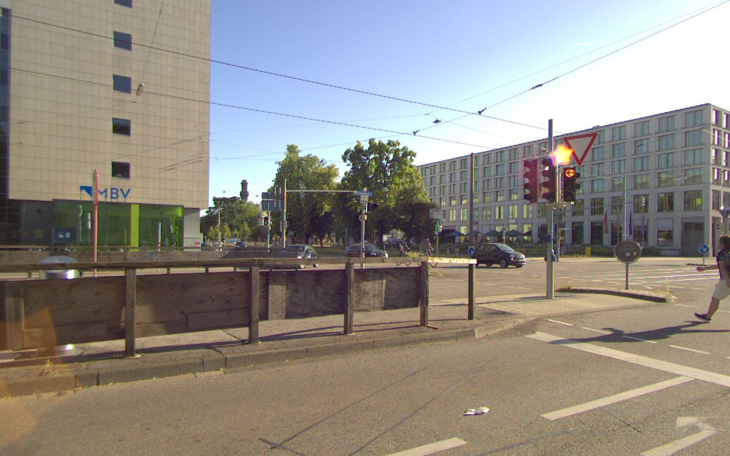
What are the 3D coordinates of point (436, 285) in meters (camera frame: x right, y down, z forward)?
(2.25, 1.75, 14.25)

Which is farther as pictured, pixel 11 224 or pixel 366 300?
pixel 11 224

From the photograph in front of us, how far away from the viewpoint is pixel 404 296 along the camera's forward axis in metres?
7.11

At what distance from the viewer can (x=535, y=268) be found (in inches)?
924

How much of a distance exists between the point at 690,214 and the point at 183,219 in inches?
2994

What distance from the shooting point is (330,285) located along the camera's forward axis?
6.36 metres

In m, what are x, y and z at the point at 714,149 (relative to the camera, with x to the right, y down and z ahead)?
(55.48, -11.96, 74.33)

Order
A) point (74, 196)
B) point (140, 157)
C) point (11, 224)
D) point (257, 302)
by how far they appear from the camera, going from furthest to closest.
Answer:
1. point (11, 224)
2. point (140, 157)
3. point (74, 196)
4. point (257, 302)

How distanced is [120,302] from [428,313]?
16.3 ft

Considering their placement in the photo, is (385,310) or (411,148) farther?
(411,148)

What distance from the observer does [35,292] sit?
4.47m

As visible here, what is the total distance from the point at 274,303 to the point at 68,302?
231cm

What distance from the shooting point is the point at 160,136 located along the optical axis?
120 ft

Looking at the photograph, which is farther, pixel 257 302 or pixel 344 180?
pixel 344 180

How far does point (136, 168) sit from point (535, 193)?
33398mm

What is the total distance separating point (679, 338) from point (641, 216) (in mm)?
84061

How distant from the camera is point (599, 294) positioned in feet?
39.1

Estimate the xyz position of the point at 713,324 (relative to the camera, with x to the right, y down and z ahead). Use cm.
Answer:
(636, 170, 847)

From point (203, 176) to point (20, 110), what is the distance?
13.4 metres

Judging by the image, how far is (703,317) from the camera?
919 centimetres

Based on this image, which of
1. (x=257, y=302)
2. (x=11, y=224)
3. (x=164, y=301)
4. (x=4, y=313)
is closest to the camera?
(x=4, y=313)

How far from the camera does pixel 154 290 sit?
5096mm

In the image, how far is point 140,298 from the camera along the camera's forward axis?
5.00 metres
